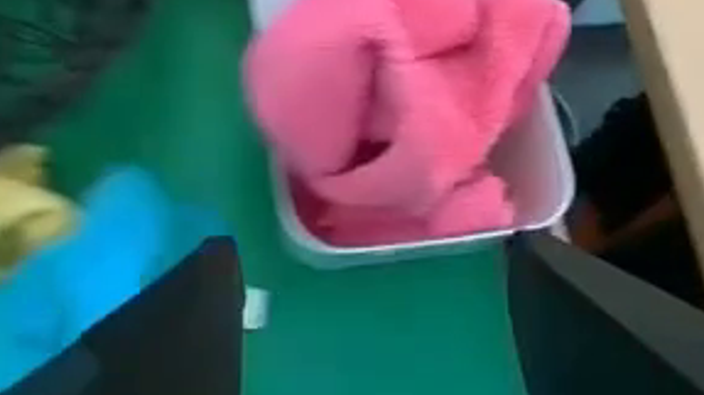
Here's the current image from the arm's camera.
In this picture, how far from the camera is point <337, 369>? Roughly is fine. around 42 cm
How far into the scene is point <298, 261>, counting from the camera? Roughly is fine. around 44 cm
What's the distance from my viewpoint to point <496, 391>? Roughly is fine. around 44 cm
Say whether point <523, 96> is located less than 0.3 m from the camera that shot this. no
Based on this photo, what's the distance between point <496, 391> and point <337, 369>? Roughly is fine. around 9 cm
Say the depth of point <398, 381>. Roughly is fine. around 43 cm
